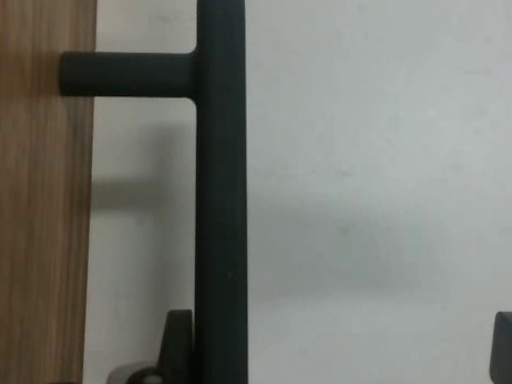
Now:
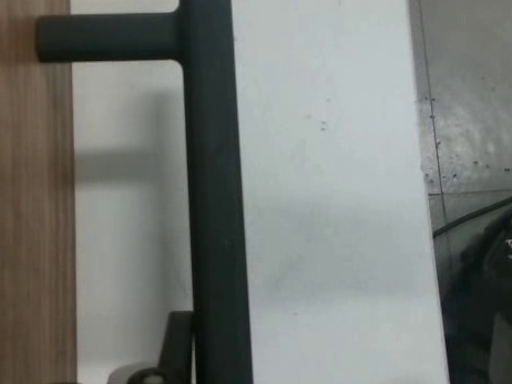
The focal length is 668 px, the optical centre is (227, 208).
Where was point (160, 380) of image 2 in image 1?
on the gripper
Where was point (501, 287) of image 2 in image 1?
out of view
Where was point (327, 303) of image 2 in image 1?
out of view
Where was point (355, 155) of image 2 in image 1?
out of view
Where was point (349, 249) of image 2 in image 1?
out of view
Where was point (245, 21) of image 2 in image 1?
out of view
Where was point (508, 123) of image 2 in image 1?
out of view
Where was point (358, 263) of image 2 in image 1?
out of view
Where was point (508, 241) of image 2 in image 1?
out of view
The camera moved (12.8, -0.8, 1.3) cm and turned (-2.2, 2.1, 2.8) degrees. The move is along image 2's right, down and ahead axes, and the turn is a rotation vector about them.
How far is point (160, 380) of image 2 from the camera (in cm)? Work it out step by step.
In image 1: it moves with the camera, so can't triangulate
Depth ≈ 12.7 cm
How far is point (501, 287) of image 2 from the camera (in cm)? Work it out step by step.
In image 1: out of view, so can't triangulate
Depth ≈ 67.5 cm
